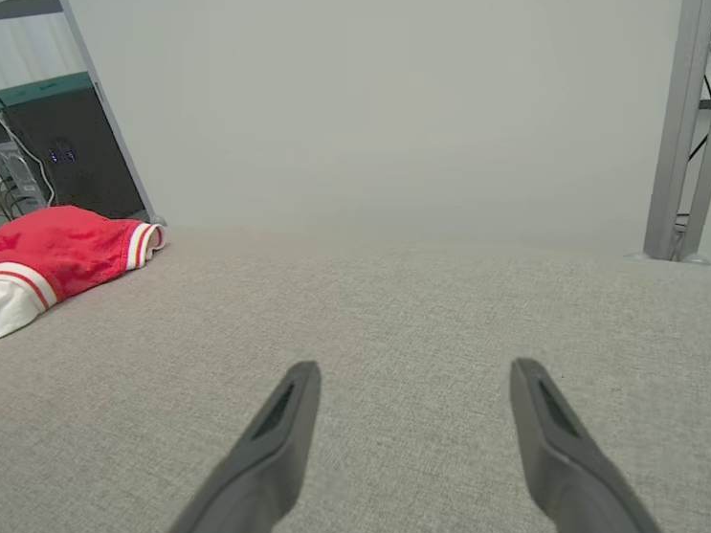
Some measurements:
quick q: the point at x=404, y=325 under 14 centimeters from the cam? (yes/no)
No
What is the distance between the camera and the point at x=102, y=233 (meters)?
0.470 meters or so.
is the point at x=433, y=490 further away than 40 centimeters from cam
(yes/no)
No
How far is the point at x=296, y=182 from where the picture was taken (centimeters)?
85.0 centimeters.
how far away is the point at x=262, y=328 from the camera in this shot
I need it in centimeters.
32.1 centimeters.
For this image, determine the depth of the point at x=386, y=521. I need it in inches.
Close to 6.8 inches.
